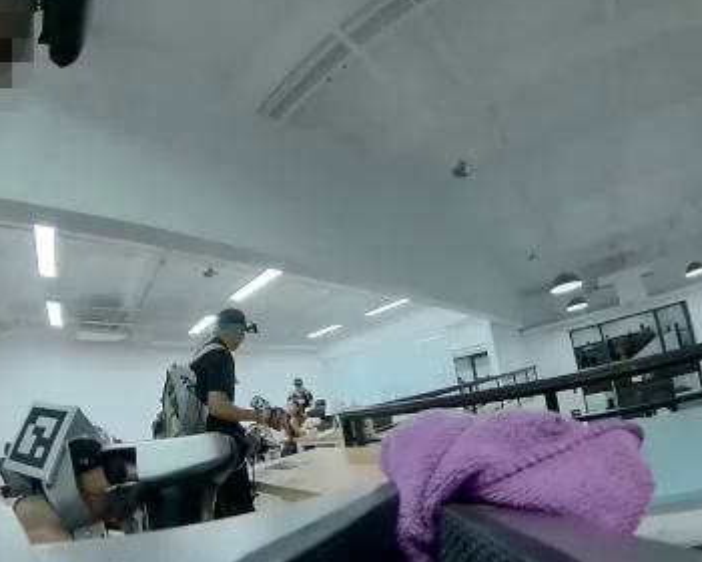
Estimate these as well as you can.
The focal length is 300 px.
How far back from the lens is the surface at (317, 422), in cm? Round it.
319 cm.
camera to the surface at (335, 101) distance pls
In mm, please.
2692 mm.
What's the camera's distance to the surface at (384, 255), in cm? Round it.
322 cm.
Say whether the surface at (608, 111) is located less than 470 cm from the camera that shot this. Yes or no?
Yes.
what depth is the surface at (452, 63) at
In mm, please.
2320 mm.
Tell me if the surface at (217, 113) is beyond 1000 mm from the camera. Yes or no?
Yes.
